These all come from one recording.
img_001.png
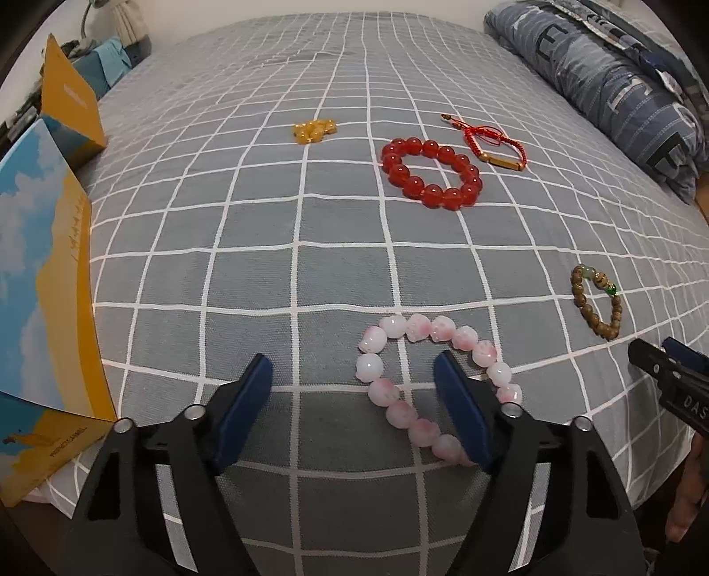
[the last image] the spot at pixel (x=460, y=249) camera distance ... 14.4cm
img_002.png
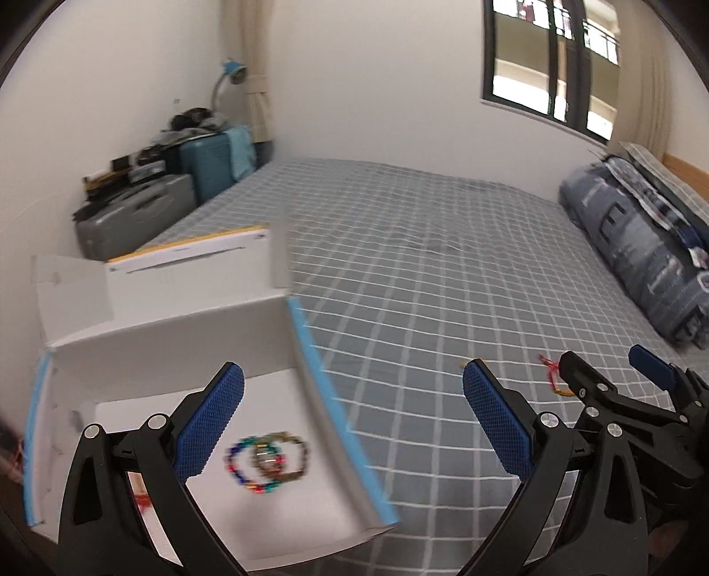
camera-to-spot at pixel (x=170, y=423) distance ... 6.3cm
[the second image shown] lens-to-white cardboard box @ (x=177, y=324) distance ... 23.4cm
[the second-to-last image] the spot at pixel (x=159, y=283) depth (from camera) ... 12.9cm
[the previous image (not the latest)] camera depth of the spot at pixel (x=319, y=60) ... 37.1cm
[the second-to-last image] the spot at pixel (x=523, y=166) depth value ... 18.8cm
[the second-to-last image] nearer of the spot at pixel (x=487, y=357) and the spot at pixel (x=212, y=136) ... the spot at pixel (x=487, y=357)
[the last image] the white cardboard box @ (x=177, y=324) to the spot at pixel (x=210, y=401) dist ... 19.9cm
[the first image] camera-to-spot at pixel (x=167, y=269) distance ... 13.3cm
